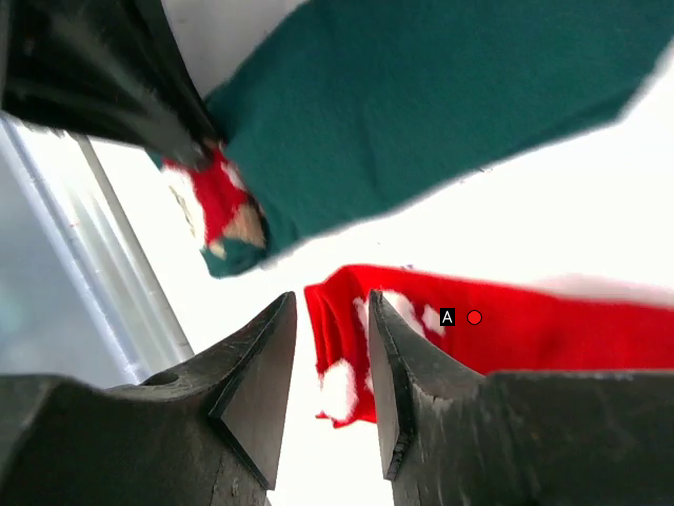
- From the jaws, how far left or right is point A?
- 5.7 cm to the right
